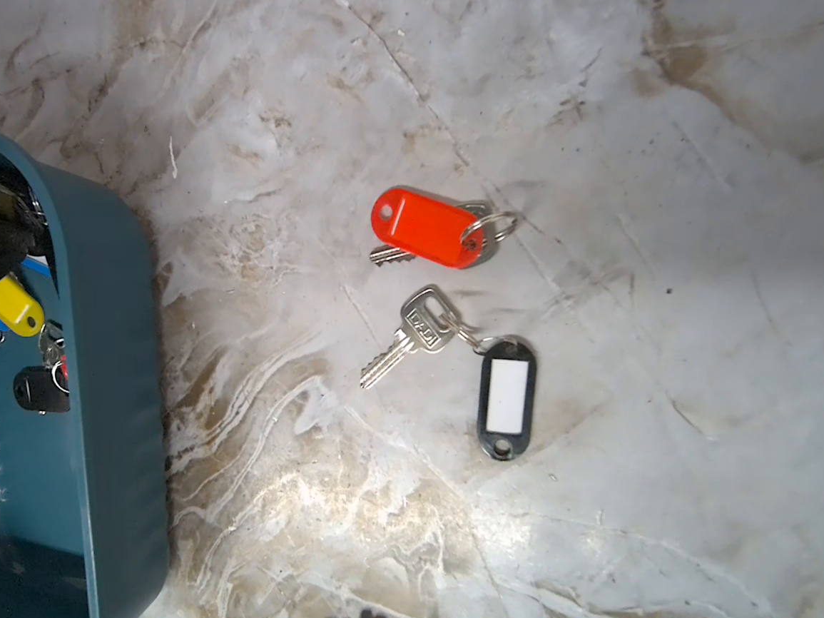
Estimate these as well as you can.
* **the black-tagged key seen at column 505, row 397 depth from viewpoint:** 7.9 inches
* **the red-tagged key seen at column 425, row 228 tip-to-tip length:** 1.9 inches
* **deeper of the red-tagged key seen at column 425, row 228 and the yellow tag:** the yellow tag
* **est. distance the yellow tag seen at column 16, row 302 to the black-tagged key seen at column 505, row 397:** 10.4 inches
